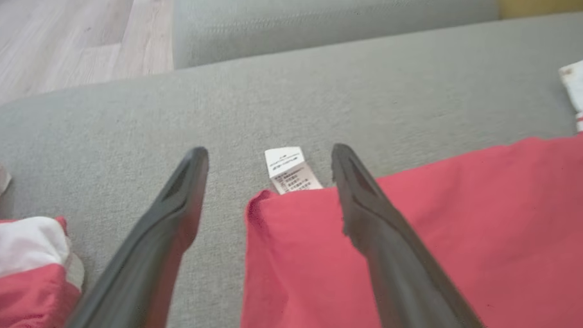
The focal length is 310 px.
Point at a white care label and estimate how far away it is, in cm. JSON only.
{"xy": [293, 177], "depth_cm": 21.0}
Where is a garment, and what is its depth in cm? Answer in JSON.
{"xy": [541, 215], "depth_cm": 17.4}
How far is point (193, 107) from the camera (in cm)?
27.7
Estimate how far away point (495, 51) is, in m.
0.300
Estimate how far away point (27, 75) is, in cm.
99.2
